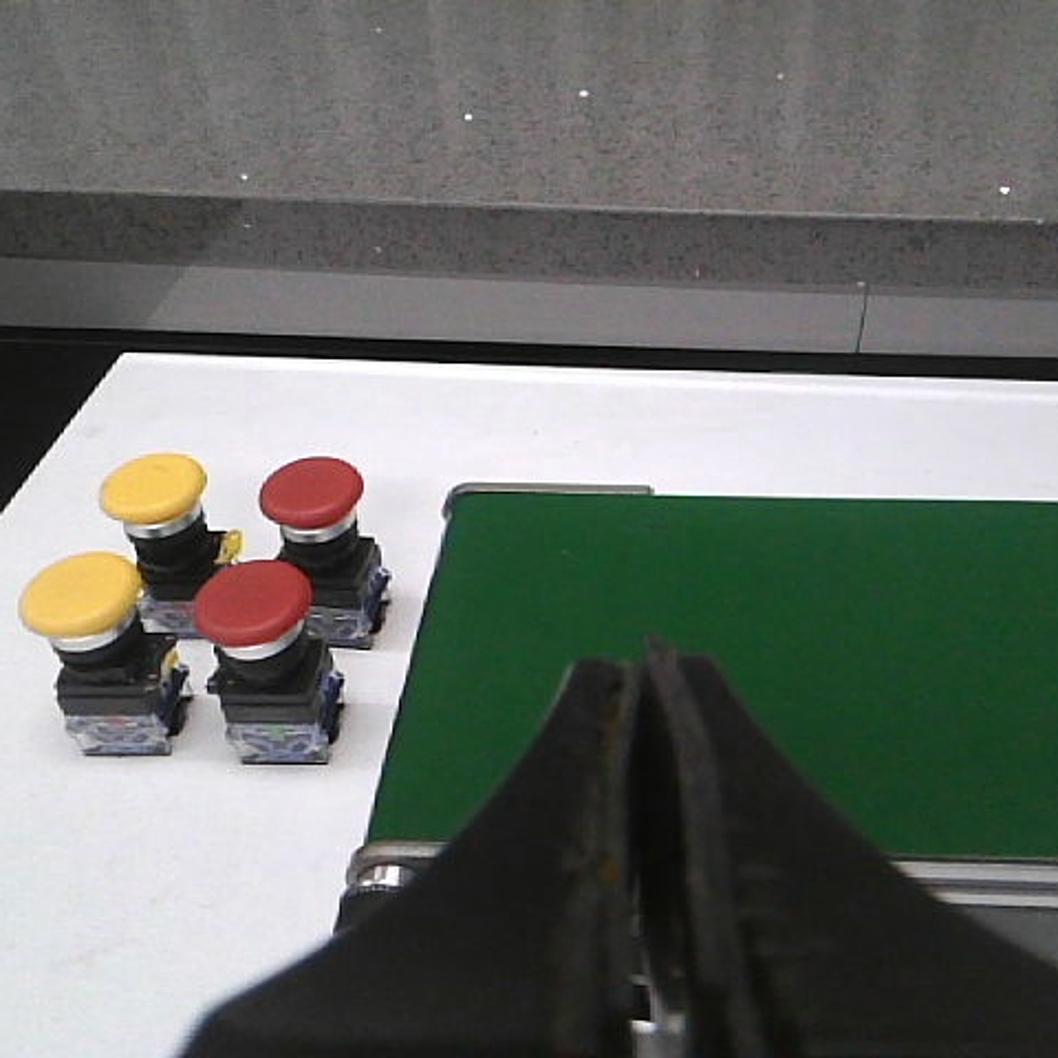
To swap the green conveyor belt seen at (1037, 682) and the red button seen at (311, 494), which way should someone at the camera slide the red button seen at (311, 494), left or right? Right
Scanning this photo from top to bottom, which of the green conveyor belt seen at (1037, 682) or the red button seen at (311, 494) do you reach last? The green conveyor belt
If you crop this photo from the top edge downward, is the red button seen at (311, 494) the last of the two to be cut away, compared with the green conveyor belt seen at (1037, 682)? No
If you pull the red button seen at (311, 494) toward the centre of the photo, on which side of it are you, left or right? Right
